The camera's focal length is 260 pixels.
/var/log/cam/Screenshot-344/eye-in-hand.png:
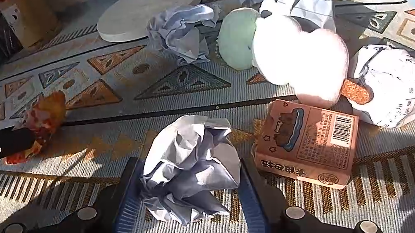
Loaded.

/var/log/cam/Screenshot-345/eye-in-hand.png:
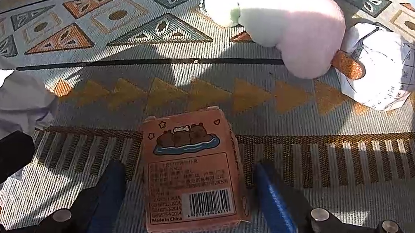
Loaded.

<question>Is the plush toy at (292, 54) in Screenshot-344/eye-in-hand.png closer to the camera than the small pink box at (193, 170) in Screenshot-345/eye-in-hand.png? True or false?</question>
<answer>false</answer>
